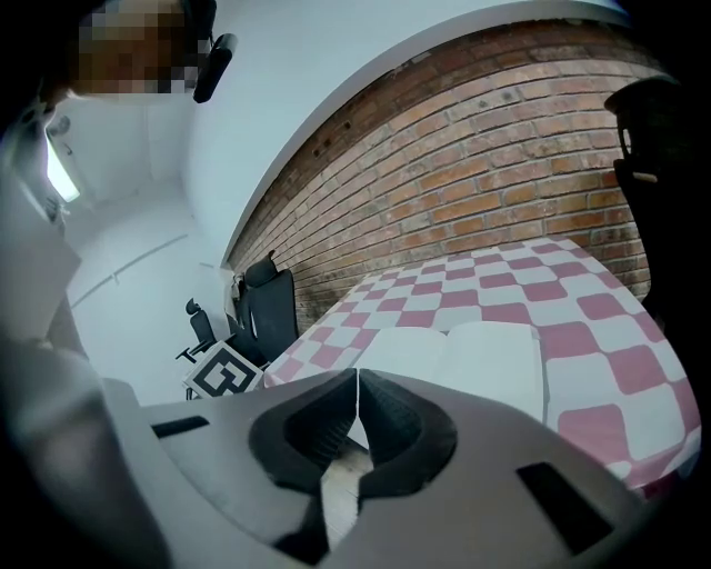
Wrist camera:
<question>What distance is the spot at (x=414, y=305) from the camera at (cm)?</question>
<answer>~40.4 cm</answer>
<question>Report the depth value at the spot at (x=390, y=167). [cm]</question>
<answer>~52.4 cm</answer>
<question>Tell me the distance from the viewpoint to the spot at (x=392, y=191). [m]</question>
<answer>~0.567 m</answer>
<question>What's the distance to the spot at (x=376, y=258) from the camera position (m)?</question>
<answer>~0.755 m</answer>
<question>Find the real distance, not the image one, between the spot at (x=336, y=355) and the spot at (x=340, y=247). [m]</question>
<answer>~0.596 m</answer>
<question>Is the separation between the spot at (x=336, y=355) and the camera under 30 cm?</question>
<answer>no</answer>
